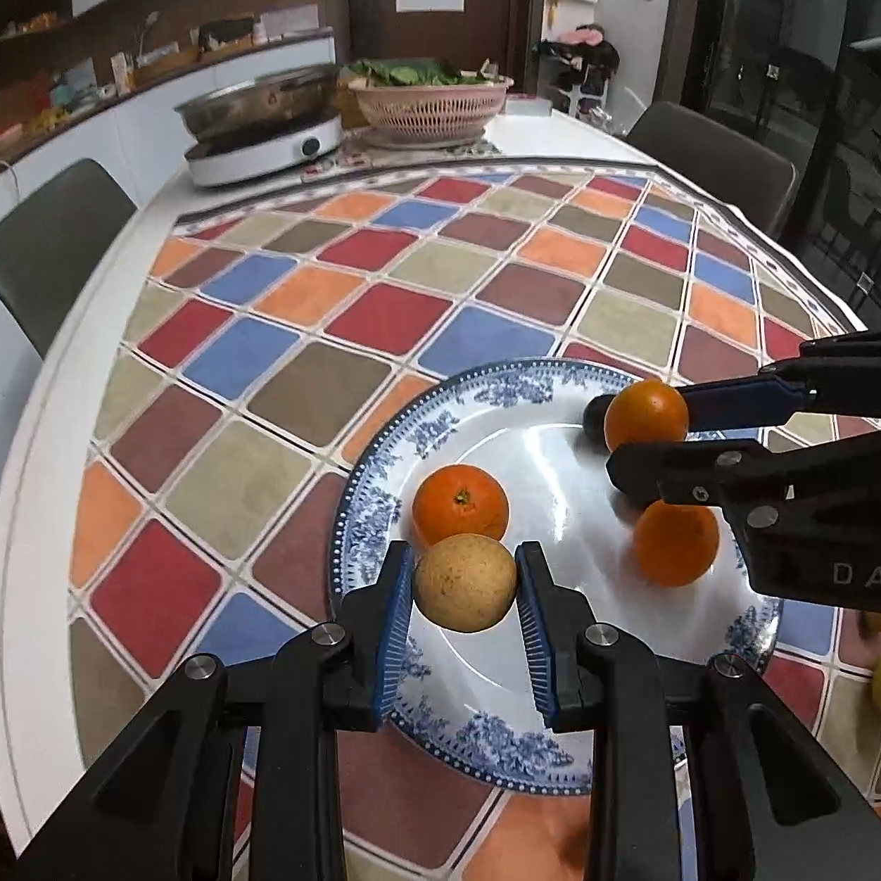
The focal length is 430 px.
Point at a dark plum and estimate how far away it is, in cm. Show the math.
Position in the image: (593, 417)
Opposite edges: (592, 443), (600, 395)
Span in the image = sqrt((600 - 592)**2 + (443 - 395)**2) = 49 px
Physical span ~ 2.5 cm
Distance from the camera = focal length * physical span / span in the image = 430 * 2.5 / 49 = 21.9 cm
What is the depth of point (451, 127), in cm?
48.6
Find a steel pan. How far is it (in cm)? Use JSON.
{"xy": [262, 103], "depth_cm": 38.1}
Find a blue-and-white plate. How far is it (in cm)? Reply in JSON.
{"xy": [371, 521], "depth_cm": 18.7}
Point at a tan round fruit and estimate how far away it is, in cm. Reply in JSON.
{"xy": [466, 581], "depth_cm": 9.9}
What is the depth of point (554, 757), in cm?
13.1
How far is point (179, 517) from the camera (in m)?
0.194
